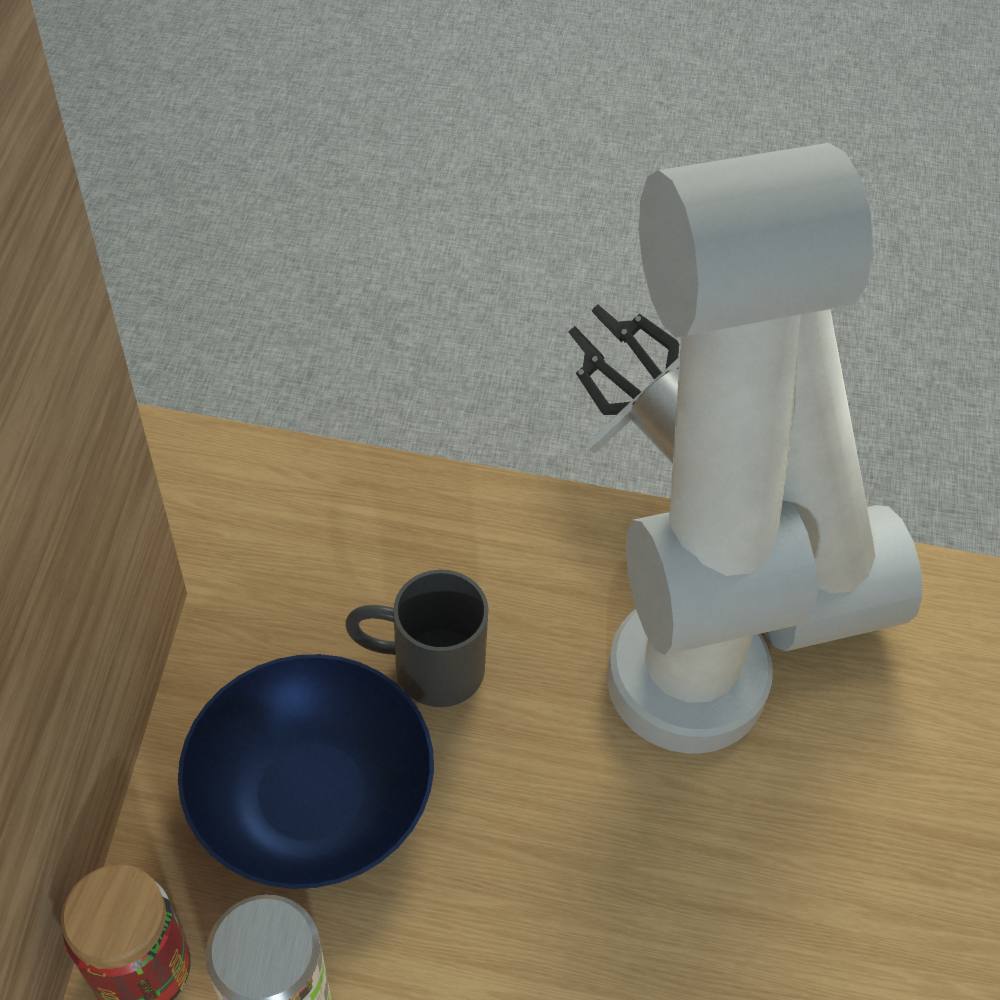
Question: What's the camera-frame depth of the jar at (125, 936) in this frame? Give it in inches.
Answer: 33.2in

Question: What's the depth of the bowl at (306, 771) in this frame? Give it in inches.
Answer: 40.2in

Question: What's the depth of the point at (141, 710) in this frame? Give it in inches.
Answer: 40.3in

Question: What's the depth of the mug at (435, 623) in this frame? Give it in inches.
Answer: 42.7in

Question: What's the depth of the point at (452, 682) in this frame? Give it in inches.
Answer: 40.6in

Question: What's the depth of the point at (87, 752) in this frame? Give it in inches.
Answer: 35.9in

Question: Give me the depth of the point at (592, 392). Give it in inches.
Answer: 44.7in

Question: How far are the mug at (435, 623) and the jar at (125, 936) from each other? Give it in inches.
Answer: 13.3in

